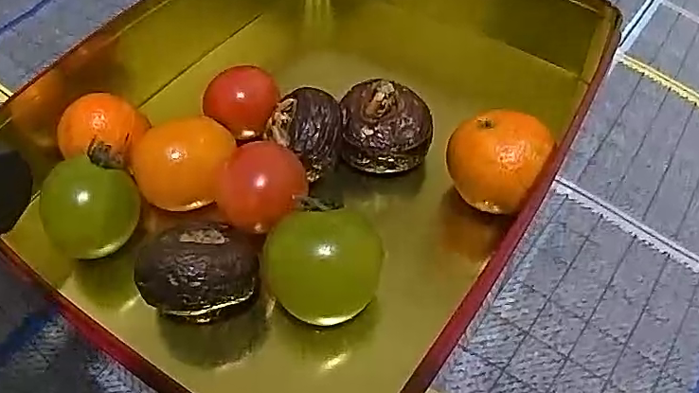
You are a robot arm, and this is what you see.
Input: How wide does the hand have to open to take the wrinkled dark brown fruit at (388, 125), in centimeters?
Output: ~3.4 centimeters
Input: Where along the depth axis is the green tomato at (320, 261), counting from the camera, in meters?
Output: ~0.170 meters
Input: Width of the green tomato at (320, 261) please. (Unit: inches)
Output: ~1.4 inches
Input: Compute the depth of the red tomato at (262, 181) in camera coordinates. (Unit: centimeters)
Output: ~18.4 centimeters
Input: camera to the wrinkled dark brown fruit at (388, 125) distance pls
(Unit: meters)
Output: ~0.211 meters
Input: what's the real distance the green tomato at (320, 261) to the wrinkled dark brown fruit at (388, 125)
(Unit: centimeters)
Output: ~7.0 centimeters
